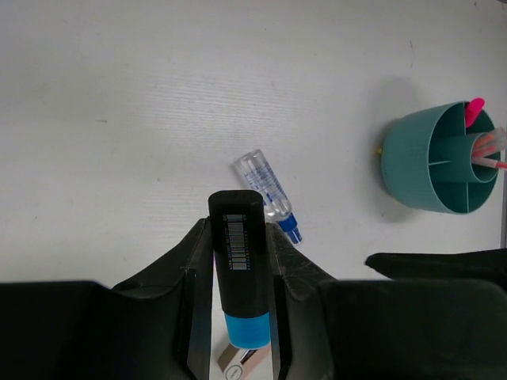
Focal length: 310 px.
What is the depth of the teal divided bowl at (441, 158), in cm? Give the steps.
Physical size ≈ 13.5 cm
Edges: (434, 108), (442, 211)
Size in the image = √((442 − 434)² + (211 − 108)²) = 103 px
Distance = focal length × physical size / size in the image = 310 × 13.5 / 103 = 40.6 cm
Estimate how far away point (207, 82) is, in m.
0.358
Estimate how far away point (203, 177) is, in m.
0.362
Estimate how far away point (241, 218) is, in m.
0.134
